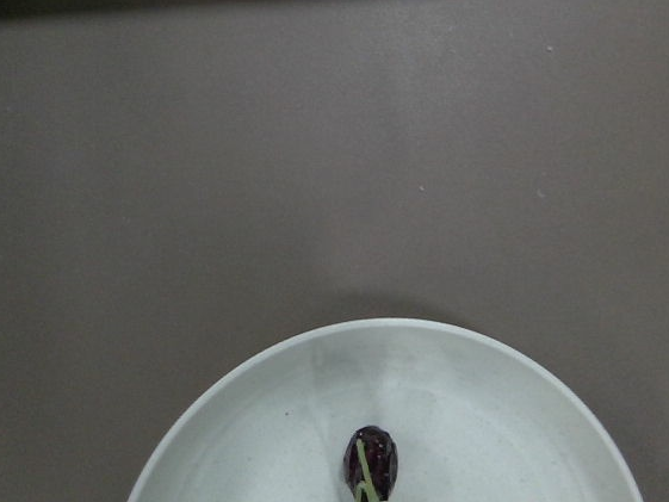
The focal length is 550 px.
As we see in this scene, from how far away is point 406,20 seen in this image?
0.822 feet

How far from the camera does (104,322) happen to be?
0.233 meters

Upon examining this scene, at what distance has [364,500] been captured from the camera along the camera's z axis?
0.701 feet

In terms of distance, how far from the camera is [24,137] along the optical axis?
241 millimetres

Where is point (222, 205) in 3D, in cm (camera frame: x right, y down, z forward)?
(-4.8, -2.0, 23.9)

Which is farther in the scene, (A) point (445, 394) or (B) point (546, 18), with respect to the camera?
(B) point (546, 18)

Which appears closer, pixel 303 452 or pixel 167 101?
pixel 303 452

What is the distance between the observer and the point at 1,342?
23.1 cm

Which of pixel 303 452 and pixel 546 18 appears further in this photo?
pixel 546 18

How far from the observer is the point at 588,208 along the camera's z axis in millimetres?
242

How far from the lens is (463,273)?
0.238m

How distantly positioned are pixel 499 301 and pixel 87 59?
209mm

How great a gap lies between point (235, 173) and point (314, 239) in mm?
45

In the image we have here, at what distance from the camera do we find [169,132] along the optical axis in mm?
242

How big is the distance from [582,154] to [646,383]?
0.341 ft

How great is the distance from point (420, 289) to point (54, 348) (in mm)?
154

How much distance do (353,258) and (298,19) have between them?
4.36 inches

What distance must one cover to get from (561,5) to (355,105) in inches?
4.25

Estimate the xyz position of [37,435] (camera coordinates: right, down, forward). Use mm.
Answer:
(-120, 75, 227)

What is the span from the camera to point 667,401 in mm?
232

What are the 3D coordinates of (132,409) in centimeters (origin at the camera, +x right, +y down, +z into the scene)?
(-8.3, 6.5, 22.9)
